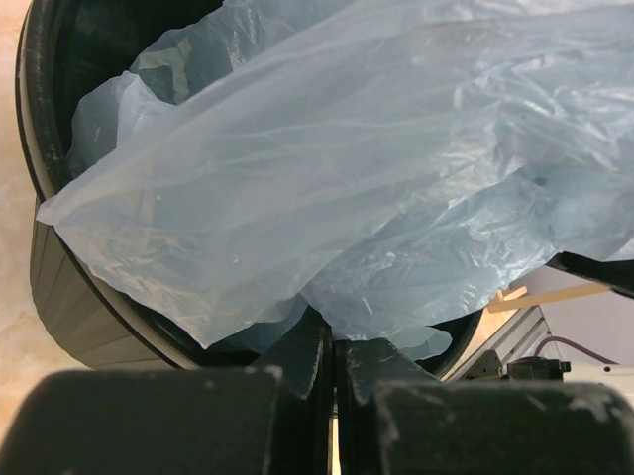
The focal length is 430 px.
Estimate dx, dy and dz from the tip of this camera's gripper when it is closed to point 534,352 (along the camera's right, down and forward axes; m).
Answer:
(0.390, 0.191, 0.610)

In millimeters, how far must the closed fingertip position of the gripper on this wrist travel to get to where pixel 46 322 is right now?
273

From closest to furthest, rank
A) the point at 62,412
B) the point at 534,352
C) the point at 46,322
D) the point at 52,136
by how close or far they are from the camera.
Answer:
the point at 62,412, the point at 52,136, the point at 46,322, the point at 534,352

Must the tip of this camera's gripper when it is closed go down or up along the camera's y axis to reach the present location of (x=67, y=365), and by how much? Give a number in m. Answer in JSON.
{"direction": "down", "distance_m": 0.080}

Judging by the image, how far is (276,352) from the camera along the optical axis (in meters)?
0.089

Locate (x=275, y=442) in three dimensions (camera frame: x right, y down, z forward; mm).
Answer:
(-3, 17, 35)

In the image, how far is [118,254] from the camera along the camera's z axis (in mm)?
111

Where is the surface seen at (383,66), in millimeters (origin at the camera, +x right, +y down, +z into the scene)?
(15, -39, 96)

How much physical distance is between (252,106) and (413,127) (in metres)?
0.038

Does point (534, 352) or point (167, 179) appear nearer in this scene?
point (167, 179)

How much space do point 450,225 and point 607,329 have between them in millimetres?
822

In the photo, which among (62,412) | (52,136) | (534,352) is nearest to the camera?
(62,412)

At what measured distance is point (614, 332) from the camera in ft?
2.407

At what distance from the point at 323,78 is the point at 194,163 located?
0.036 m

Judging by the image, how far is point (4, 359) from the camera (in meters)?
0.316

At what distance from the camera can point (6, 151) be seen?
358 mm

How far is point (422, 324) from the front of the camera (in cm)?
10.7

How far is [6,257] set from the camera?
13.21 inches

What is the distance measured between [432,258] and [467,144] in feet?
0.093

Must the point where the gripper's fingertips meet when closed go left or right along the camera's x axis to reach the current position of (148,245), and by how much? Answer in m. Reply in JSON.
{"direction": "left", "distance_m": 0.049}

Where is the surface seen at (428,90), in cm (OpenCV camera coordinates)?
(2.5, -3.3, 9.5)

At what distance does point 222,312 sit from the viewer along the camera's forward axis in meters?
0.111

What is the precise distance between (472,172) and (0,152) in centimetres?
39.3

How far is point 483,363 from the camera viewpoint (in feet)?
2.083

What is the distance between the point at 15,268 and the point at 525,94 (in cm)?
37.4

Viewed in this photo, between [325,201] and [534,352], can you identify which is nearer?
[325,201]
